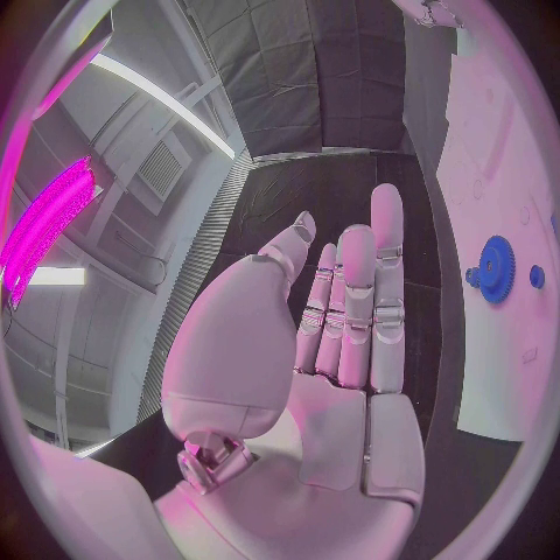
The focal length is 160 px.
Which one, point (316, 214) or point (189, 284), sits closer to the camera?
point (316, 214)

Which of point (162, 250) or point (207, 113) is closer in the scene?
point (162, 250)

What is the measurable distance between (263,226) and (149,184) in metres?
1.304

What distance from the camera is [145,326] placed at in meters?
1.037

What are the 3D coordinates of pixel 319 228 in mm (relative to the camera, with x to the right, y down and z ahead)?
(194, -231, 815)

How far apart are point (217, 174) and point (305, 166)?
3.309 ft

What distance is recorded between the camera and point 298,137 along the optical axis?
0.978 metres

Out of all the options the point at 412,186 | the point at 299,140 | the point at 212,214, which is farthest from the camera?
the point at 212,214

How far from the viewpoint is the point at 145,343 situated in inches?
38.72

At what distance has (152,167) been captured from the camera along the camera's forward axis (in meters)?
1.090

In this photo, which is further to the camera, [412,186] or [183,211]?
[183,211]

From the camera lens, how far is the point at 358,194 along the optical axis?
807mm

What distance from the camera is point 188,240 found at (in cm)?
122.0

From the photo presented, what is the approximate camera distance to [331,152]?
1000mm

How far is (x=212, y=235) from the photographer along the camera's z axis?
1124 millimetres

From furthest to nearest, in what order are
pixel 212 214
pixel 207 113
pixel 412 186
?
pixel 207 113 > pixel 212 214 > pixel 412 186

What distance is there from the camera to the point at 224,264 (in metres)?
0.970

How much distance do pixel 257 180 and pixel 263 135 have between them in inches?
11.40

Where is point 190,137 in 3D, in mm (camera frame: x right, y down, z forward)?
(-1113, -1407, 1422)

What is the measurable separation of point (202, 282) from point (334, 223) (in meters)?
0.869

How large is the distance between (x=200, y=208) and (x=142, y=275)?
808 mm

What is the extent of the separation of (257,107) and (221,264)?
0.916 metres

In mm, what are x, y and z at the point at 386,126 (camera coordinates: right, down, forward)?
(699, -838, 732)
